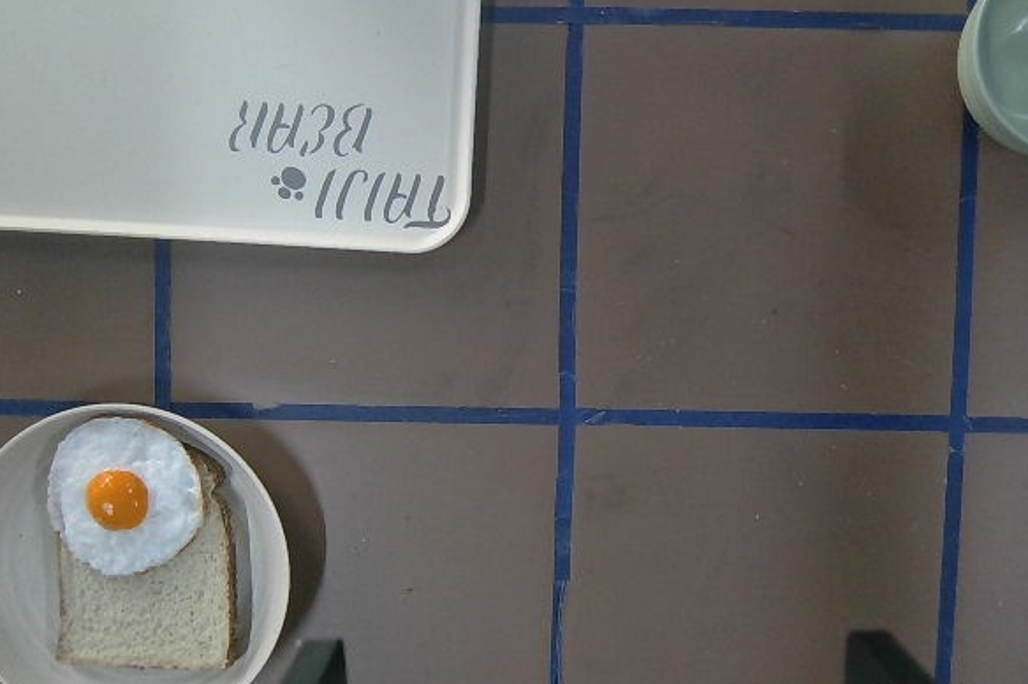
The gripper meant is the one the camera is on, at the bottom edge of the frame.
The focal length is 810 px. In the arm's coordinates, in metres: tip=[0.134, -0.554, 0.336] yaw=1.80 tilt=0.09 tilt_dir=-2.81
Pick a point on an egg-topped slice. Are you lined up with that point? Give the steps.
Egg-topped slice: pixel (125, 489)
Going straight down, the gripper lands at: (557, 452)
Error right in the image ≈ -0.250 m
Error up in the image ≈ -0.015 m
Image right, in the arm's axes = (cos(yaw), sin(yaw)) = (cos(1.80), sin(1.80)) = (-0.227, 0.974)
Image up, in the arm's axes = (-sin(yaw), cos(yaw)) = (-0.974, -0.227)
Move = error right × image right + error up × image up = -0.250 × (-0.227, 0.974) + (-0.015) × (-0.974, -0.227) = (0.071, -0.240) m
Target = tip + move = (0.134, -0.554) + (0.071, -0.240) = (0.205, -0.794) m
Distance to move = √(0.071² + (-0.240)²) = 0.250 m
Lined up (within 0.02 m)? 0.250 ≥ 0.02, so no
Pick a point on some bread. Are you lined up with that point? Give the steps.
Bread: pixel (168, 614)
Going straight down, the gripper lands at: (557, 452)
Error right in the image ≈ -0.235 m
Error up in the image ≈ -0.093 m
Image right, in the arm's axes = (cos(yaw), sin(yaw)) = (cos(1.80), sin(1.80)) = (-0.227, 0.974)
Image up, in the arm's axes = (-sin(yaw), cos(yaw)) = (-0.974, -0.227)
Move = error right × image right + error up × image up = -0.235 × (-0.227, 0.974) + (-0.093) × (-0.974, -0.227) = (0.144, -0.208) m
Target = tip + move = (0.134, -0.554) + (0.144, -0.208) = (0.278, -0.762) m
Distance to move = √(0.144² + (-0.208)²) = 0.253 m
Lined up (within 0.02 m)? 0.253 ≥ 0.02, so no
